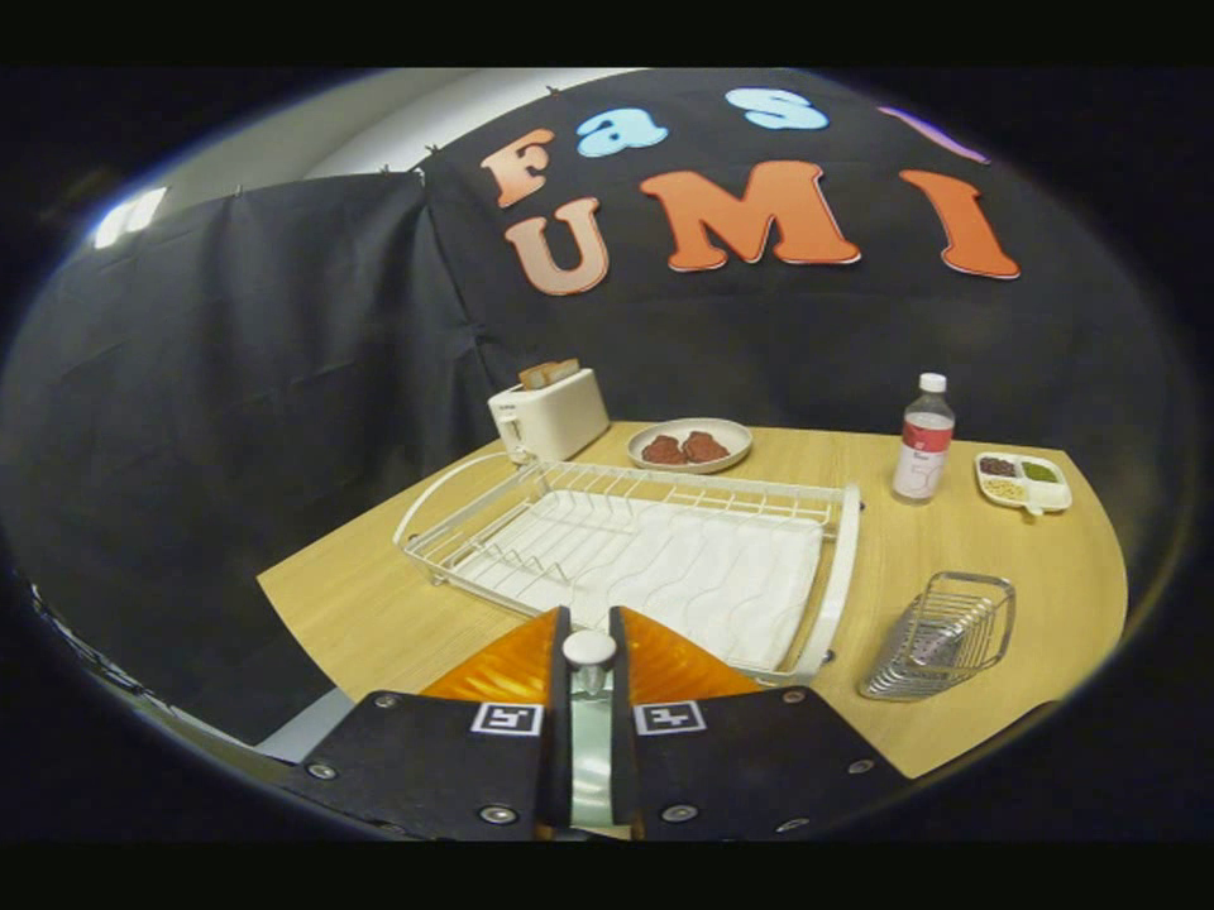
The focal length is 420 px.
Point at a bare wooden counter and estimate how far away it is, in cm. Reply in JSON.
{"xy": [363, 606], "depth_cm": 44.1}
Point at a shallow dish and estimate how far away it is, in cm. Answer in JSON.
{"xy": [731, 459], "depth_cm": 54.5}
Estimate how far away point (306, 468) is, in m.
0.809
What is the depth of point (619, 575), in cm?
40.8
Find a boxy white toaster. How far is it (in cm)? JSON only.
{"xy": [549, 416], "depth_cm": 66.2}
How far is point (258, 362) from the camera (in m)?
0.670
